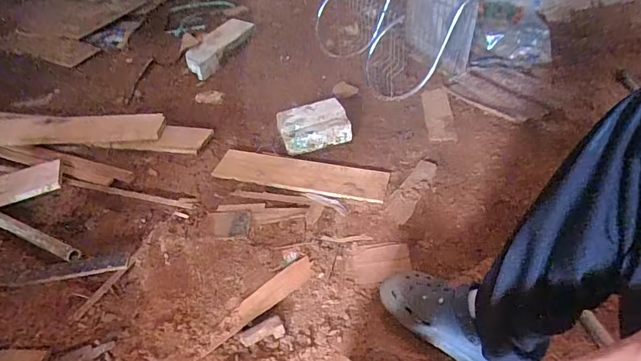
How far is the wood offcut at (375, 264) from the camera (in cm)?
78.9
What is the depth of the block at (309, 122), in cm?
105.2
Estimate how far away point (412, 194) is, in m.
0.914
